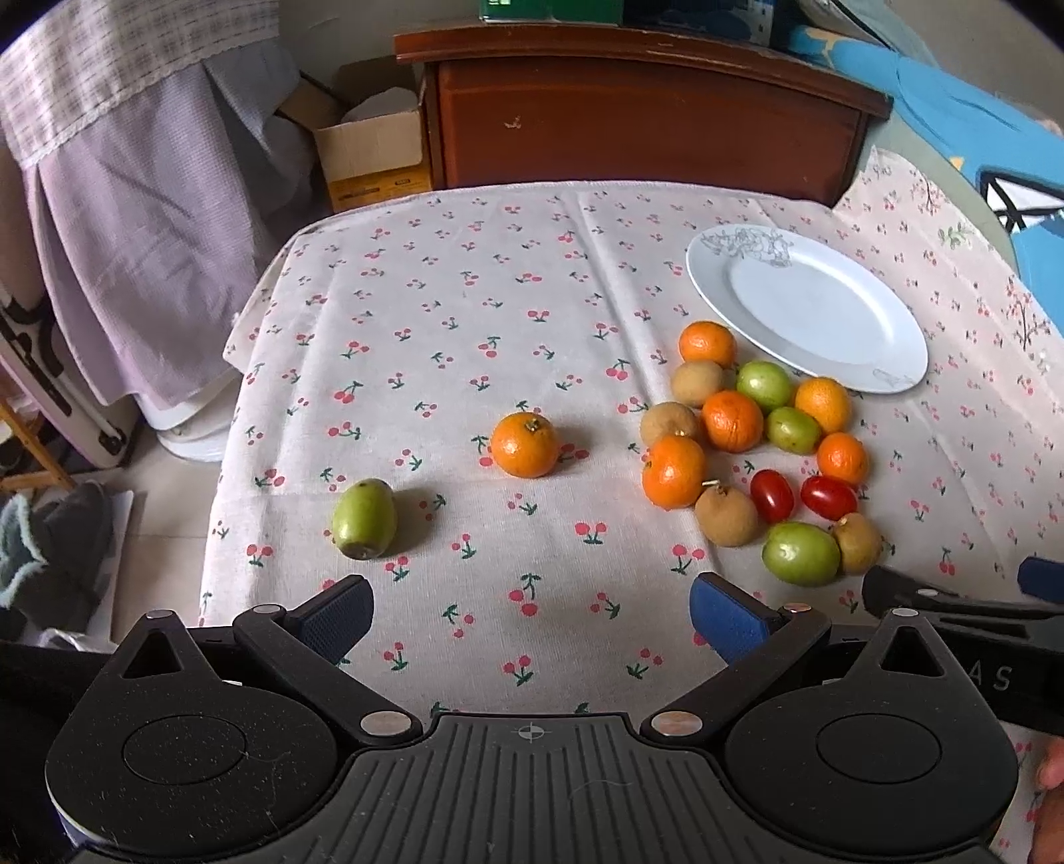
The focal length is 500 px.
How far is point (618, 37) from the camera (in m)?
0.289
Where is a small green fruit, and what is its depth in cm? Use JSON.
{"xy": [792, 430], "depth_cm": 22.9}
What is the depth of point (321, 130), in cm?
43.6
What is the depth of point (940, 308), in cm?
33.2
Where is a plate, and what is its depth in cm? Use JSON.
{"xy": [806, 304], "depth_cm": 31.9}
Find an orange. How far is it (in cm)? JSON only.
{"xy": [523, 445], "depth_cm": 21.7}
